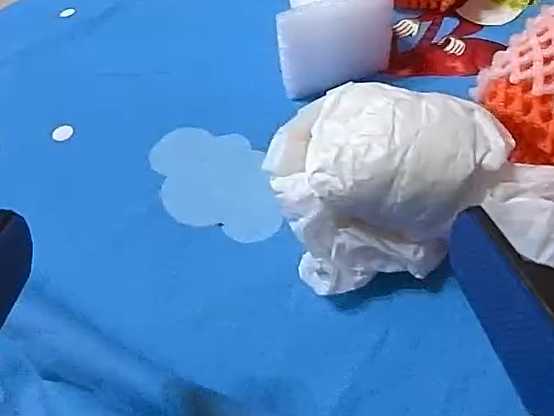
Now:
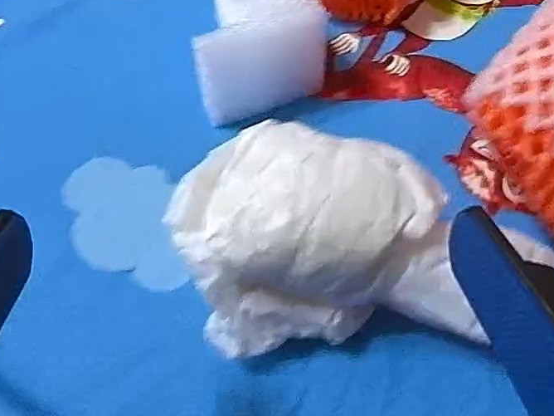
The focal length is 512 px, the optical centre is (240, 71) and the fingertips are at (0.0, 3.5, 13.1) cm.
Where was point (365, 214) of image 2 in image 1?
[449, 148]
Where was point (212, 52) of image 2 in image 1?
[291, 29]
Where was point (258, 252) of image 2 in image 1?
[359, 182]
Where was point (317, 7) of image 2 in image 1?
out of view
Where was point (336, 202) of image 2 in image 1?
[424, 137]
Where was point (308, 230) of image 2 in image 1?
[402, 161]
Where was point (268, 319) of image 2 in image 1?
[360, 253]
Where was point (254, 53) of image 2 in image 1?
[327, 31]
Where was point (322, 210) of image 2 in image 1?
[413, 144]
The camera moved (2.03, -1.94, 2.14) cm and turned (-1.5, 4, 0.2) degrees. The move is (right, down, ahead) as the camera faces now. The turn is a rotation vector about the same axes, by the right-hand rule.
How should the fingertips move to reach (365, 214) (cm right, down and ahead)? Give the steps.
In image 1: (449, 148)
Lens distortion: large, but it has little effect on this depth
Without the rotation = (449, 148) rotated by (1.5, -4, -0.2) degrees = (408, 132)
Shift in y = 132 - 214 = -82 px
Pixels from centre = 132 - 71 = 61 px
Depth = (focal length × move down - pixels from centre × move ahead) / shift = (512 × (-1.94) - 61 × 2.14) / (-82) = (-993.28 - 130.54) / (-82) = -1123.82 / (-82) = 13.7 cm
Right of the camera ≈ 3.5 cm
Down from the camera ≈ 4.0 cm
Offset = (right, down, depth) - fingertips = (3.5, 4.0, 13.7) - (0.0, 3.5, 13.1) = (3.5, 0.5, 0.6) cm
Between the fingers? maybe
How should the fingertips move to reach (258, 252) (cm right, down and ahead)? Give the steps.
In image 1: (359, 182)
Lens distortion: small
Without the rotation = (359, 182) rotated by (1.5, -4, -0.2) degrees = (322, 166)
Shift in y = 166 - 252 = -86 px
Pixels from centre = 166 - 71 = 95 px
Depth = (focal length × move down - pixels from centre × move ahead) / shift = (512 × (-1.94) - 95 × 2.14) / (-86) = (-993.28 - 203.3) / (-86) = -1196.58 / (-86) = 13.9 cm
Right of the camera ≈ 0.5 cm
Down from the camera ≈ 5.2 cm
Offset = (right, down, depth) - fingertips = (0.5, 5.2, 13.9) - (0.0, 3.5, 13.1) = (0.5, 1.7, 0.8) cm
Between the fingers? no
